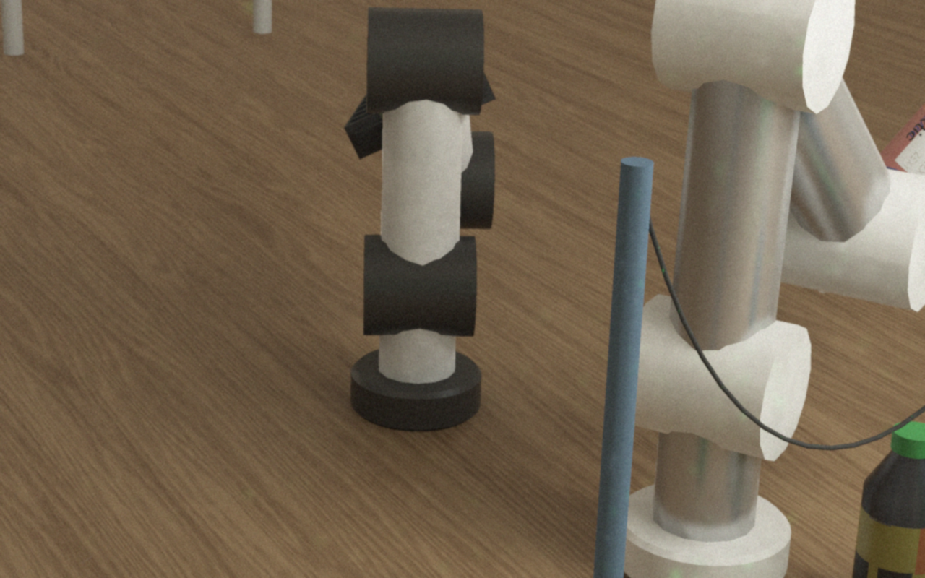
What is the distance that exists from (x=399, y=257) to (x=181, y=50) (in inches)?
50.69

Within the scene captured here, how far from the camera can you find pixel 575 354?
5.624ft

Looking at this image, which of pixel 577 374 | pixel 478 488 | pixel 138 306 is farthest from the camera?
pixel 138 306

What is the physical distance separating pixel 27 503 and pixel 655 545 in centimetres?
47.0

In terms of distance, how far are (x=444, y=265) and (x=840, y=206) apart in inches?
14.11

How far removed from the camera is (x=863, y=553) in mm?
1267

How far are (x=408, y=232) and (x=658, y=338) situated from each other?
0.985 feet

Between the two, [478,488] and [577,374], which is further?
[577,374]

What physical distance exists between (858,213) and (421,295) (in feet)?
1.25

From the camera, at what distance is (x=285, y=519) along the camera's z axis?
4.595 feet

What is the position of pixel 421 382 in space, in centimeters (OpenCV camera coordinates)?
(-3.4, 7.7, 155.5)

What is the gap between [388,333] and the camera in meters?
1.54

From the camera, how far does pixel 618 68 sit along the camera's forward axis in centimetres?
271.0

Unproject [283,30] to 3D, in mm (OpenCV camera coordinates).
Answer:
(-271, -391, 2857)

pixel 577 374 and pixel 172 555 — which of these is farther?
pixel 577 374

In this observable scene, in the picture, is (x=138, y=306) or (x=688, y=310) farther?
(x=138, y=306)

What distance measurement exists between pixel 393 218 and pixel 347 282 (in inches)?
13.95

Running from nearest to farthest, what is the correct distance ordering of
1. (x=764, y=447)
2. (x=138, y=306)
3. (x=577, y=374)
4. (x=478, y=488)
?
(x=764, y=447) → (x=478, y=488) → (x=577, y=374) → (x=138, y=306)

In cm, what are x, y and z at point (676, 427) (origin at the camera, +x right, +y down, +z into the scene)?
(14.6, 9.5, 129.4)

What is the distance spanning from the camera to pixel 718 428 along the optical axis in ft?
4.17

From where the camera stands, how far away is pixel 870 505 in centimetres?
125.4

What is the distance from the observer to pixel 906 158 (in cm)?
156.2

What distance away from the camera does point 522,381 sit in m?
1.65
